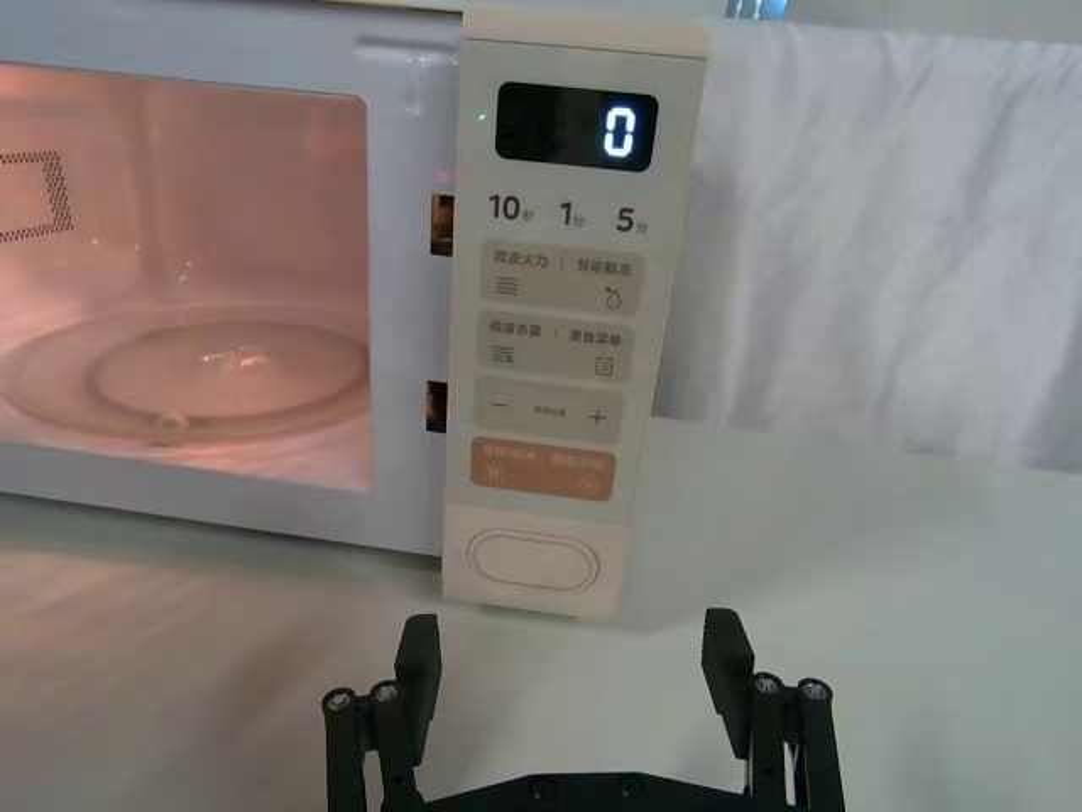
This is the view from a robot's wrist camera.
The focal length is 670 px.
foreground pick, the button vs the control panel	The control panel.
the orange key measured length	5.9 centimeters.
